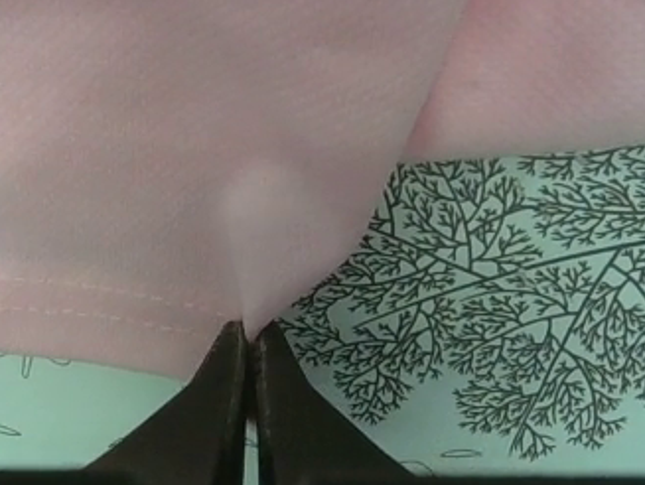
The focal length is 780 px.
Q1. Distance from the point at 535,10 to the pink hem seen at 52,314?
A1. ~4.0in

Q2. Which object lies further away from the lens, the point at 604,142 or the pink hem seen at 52,314?
A2. the pink hem seen at 52,314

Q3. which one closer to camera, the point at 513,156 or the point at 547,389?
A3. the point at 513,156

Q4. How far off is the point at 535,10 from whoever took this picture?
A4. ~4.7in

Q5. How far apart are the point at 547,389 and the point at 604,142 in real space, point to point?
A5. ~2.0in

